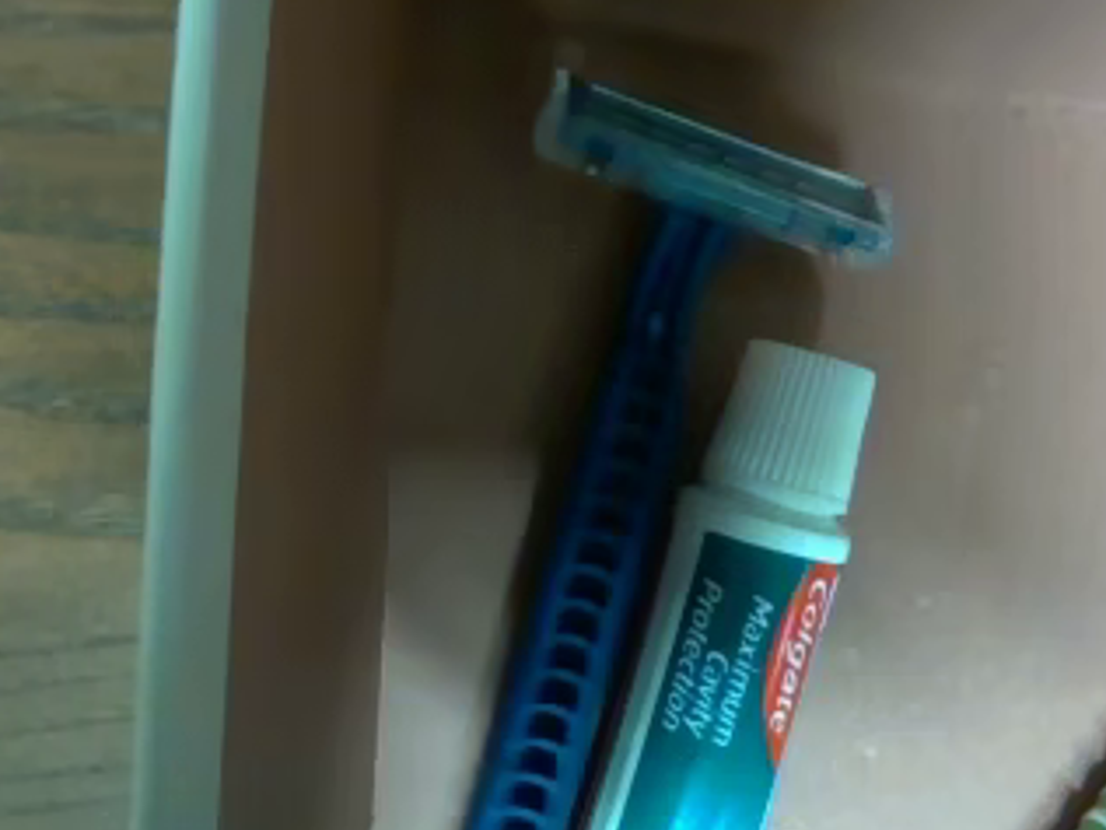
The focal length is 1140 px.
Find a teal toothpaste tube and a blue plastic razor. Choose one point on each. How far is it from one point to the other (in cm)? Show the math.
Teal toothpaste tube: at (757, 544), depth ≈ 12.8 cm
Blue plastic razor: at (726, 183), depth ≈ 13.8 cm
Difference in the image plane ≈ 4.3 cm
Depth difference = 13.8 − 12.8 = 1.0 cm
Straight-line distance = √(difference in the image plane² + depth difference²) = √(4.3² + 1.0²) = 4.4 cm
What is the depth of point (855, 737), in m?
0.153
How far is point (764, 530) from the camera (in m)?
0.128
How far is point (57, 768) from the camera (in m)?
0.144
